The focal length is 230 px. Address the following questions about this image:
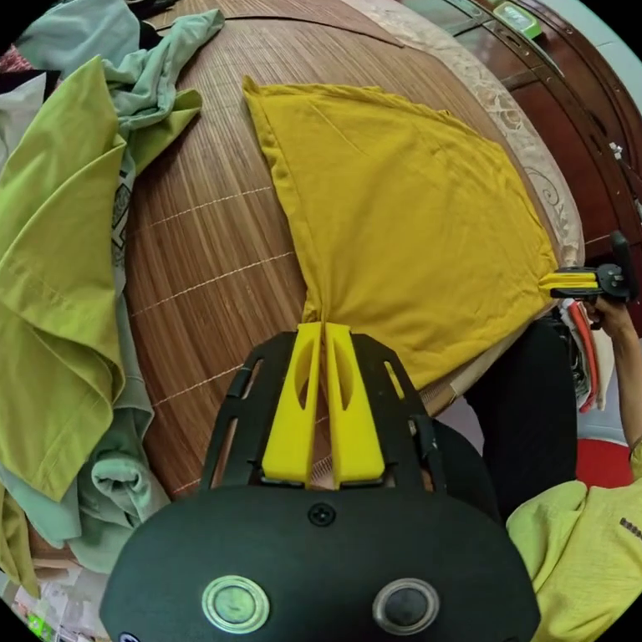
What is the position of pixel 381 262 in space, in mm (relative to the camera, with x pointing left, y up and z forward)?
(-64, 62, 239)

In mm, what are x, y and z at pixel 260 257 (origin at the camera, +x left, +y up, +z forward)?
(57, 60, 213)

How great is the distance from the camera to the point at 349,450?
0.212 feet

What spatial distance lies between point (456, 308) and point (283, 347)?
0.843 ft

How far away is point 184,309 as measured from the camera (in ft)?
0.612

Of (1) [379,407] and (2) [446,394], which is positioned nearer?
(1) [379,407]

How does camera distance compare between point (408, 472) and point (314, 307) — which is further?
point (314, 307)

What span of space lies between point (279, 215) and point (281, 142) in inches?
3.61

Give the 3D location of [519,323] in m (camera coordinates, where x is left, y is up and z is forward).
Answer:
(-0.349, -0.002, 0.325)

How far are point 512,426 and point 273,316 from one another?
20.20 inches

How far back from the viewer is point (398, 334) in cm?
23.7

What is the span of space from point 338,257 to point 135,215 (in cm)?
21.0

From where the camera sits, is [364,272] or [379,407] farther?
[364,272]

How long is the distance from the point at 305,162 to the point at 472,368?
0.343m

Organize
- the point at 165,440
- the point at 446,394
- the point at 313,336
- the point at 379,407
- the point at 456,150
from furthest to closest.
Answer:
the point at 456,150 > the point at 446,394 > the point at 165,440 > the point at 313,336 > the point at 379,407

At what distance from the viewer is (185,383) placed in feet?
0.586

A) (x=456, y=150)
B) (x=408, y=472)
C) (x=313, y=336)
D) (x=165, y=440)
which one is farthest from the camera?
(x=456, y=150)

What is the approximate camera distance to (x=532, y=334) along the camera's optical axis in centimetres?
39.9

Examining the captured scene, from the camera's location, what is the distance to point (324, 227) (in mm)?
220

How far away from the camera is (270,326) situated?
0.682 feet

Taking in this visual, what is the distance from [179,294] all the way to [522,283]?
0.542m

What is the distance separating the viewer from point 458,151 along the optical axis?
339 mm

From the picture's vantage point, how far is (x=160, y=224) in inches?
7.31
